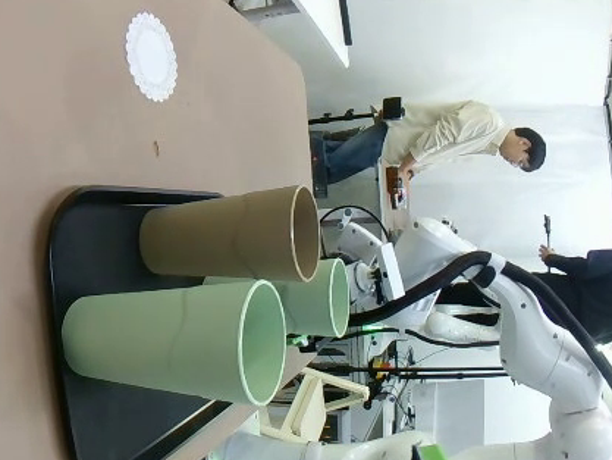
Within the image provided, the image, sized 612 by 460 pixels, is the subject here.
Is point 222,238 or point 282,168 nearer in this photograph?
point 222,238

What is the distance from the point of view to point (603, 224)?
3200 millimetres

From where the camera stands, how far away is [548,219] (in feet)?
10.57

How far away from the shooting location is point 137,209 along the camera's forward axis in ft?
1.57

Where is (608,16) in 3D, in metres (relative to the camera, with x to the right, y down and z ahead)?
(1.731, -1.238, 2.544)

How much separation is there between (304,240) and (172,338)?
0.19 m

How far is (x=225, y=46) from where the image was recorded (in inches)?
28.75

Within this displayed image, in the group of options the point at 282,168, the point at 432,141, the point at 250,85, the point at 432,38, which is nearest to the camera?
the point at 250,85

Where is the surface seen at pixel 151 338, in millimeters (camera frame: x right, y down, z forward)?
(-99, 69, 326)

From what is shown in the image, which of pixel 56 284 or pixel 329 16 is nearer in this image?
pixel 56 284

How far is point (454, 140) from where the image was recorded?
2412 millimetres

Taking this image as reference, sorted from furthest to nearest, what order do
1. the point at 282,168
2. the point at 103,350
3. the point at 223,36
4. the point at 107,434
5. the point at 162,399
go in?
the point at 282,168, the point at 223,36, the point at 162,399, the point at 107,434, the point at 103,350

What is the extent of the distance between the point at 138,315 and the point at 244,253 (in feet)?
0.38

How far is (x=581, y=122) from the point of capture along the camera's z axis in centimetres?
312.5

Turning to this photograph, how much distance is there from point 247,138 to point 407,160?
1.69m

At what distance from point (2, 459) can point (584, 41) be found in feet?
10.81

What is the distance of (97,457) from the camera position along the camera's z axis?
0.40 meters

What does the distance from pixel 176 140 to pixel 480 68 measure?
278.8cm

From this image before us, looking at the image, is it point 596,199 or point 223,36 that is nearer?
point 223,36

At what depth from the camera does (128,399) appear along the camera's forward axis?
1.483 feet

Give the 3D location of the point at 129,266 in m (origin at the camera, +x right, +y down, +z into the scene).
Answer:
(-0.160, 0.032, 0.466)

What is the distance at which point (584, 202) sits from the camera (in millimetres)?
3186

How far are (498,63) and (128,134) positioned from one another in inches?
114.16
